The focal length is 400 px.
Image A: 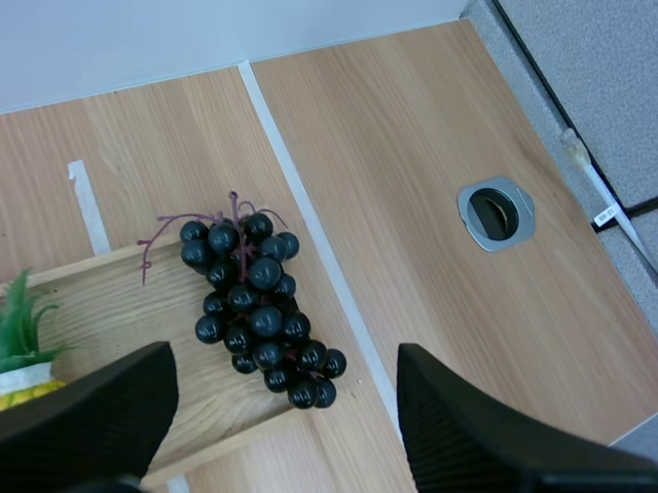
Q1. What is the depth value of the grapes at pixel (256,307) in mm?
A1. Depth: 261 mm.

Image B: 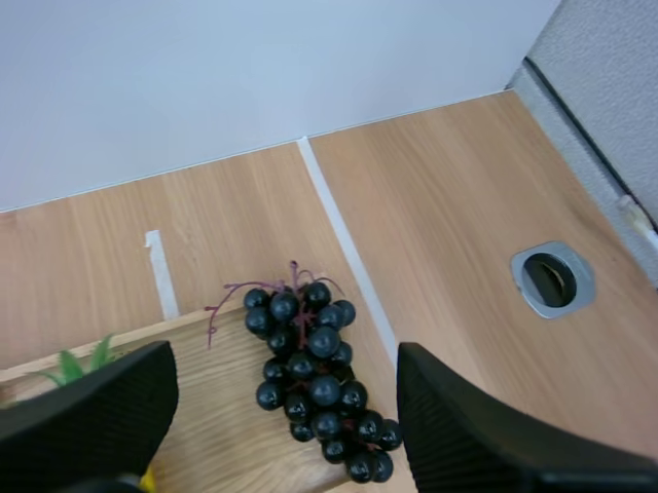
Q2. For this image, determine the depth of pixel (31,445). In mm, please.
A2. Somewhere near 63 mm.

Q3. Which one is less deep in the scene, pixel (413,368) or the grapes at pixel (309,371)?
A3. Pixel (413,368) is nearer.

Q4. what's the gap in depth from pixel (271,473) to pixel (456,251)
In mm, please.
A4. The gap is 96 mm.

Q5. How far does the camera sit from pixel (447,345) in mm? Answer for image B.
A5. Estimated at 343 mm.

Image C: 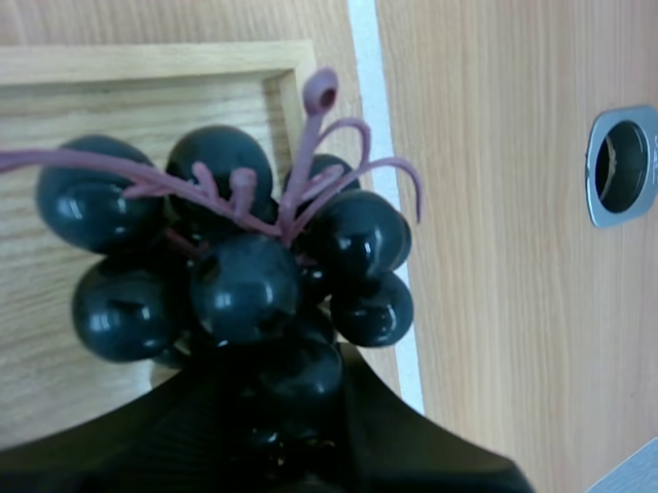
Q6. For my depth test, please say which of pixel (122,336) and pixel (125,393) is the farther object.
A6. Looks like pixel (125,393).

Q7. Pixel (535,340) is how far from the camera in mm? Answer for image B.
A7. I'd estimate 353 mm.

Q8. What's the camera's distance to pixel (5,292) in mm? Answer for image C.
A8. Somewhere near 107 mm.

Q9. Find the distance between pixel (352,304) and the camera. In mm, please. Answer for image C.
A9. It's 90 mm away.

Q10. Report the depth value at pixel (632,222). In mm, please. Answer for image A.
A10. Roughly 366 mm from the viewpoint.

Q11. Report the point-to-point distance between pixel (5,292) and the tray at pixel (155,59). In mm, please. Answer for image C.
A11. 75 mm or so.

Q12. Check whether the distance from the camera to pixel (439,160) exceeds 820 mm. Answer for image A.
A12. no

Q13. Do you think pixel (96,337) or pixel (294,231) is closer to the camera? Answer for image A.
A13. Pixel (96,337).

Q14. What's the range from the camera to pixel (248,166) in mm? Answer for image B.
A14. I'd say 397 mm.

